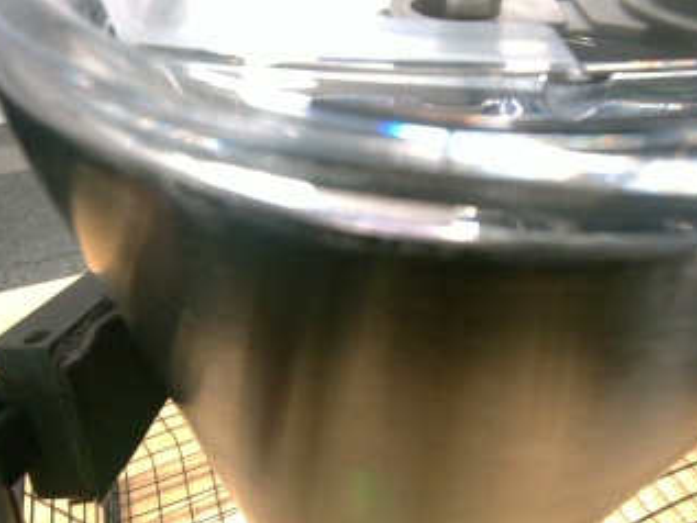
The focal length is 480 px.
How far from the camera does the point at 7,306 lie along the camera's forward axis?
0.318m

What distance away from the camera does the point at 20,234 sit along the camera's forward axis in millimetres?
1255

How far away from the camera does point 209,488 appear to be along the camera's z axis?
239 mm

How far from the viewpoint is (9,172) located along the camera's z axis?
143.5cm

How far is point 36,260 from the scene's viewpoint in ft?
3.910

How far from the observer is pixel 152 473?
0.807 ft

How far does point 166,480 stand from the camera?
0.243 metres

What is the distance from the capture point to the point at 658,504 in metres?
0.229

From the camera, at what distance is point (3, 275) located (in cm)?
115.9
